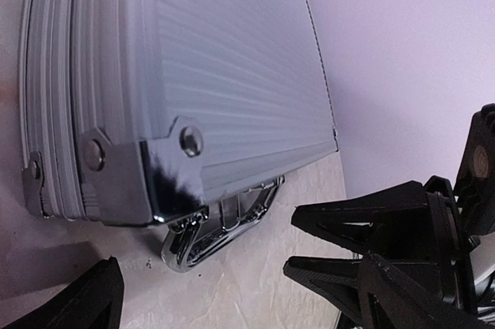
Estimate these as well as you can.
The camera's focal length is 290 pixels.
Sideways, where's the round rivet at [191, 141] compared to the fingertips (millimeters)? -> 10 millimeters left
